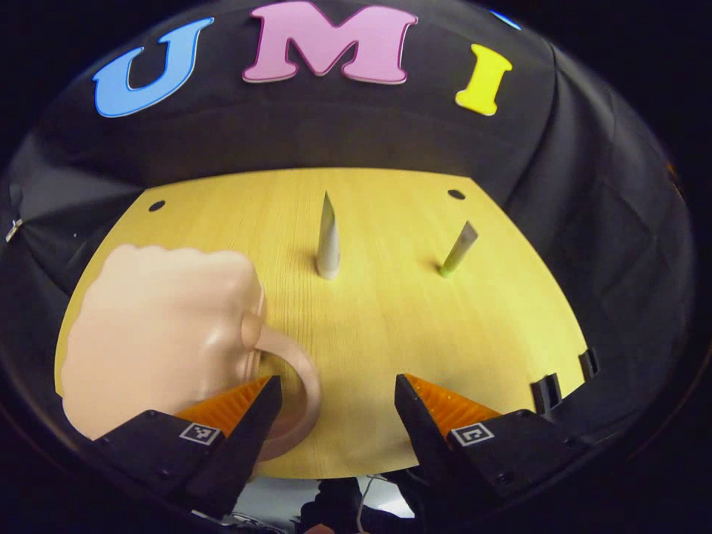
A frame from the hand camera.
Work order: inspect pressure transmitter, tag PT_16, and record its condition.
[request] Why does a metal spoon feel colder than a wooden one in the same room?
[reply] Metal conducts heat away from your hand faster than wood does.
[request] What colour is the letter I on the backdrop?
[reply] Bright yellow
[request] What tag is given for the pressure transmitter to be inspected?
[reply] The pressure transmitter's tag is PT_16.
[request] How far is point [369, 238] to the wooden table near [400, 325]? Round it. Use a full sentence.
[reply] The 3D distance between point [369, 238] and the wooden table near [400, 325] comes to 8 inches.
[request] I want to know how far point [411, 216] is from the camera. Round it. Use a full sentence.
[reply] The camera is separated from point [411, 216] by 20 inches.
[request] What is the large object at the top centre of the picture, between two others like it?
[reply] A letter M
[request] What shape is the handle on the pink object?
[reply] The handle is a curved loop.
